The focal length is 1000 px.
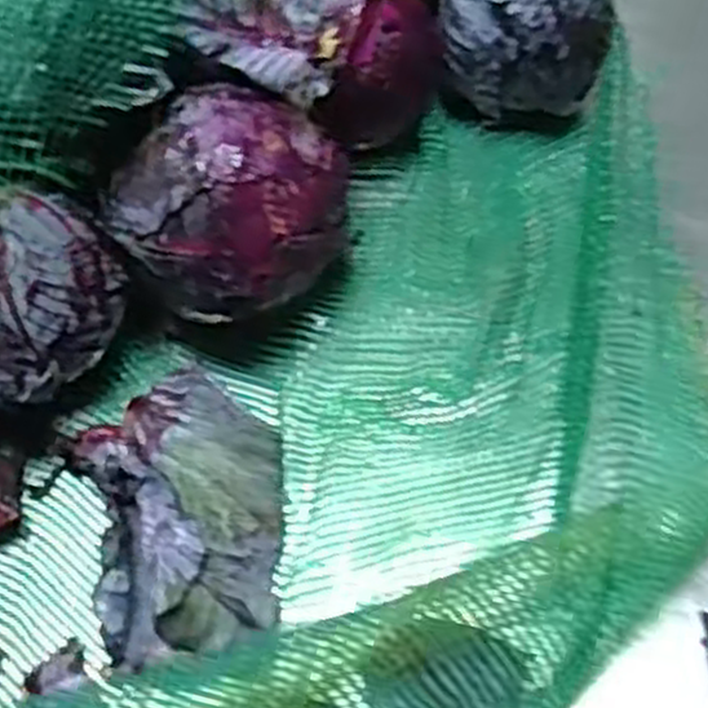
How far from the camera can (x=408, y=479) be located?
52.6 cm

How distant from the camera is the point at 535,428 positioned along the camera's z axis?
53.8 cm

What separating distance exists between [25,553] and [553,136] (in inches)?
15.93

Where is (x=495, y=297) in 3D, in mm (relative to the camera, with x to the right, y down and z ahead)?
(83, -33, 587)

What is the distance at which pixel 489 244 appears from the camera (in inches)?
23.86

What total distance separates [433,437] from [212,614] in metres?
0.155

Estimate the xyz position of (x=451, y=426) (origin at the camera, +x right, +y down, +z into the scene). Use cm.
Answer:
(5.4, 4.0, 55.1)

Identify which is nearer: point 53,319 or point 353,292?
point 53,319

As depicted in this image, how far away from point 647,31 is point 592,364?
295mm

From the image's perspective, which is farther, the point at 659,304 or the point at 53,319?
the point at 659,304

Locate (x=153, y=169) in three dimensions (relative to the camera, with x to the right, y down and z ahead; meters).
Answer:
(-0.101, -0.093, 0.512)

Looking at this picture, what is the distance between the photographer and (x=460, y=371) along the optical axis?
1.846 ft

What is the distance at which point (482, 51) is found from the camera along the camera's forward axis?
0.607 m

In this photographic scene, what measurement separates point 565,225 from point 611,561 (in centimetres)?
21.8

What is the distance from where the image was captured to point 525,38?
0.588 meters

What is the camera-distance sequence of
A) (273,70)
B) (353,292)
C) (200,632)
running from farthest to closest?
(353,292)
(273,70)
(200,632)

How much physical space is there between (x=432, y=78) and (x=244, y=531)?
316mm

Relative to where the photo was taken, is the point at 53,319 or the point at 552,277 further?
the point at 552,277

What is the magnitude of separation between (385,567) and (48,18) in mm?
306

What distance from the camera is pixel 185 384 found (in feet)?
1.764

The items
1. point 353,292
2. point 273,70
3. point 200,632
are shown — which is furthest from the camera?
point 353,292

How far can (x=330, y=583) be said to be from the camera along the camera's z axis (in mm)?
498

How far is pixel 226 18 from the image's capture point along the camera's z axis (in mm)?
553
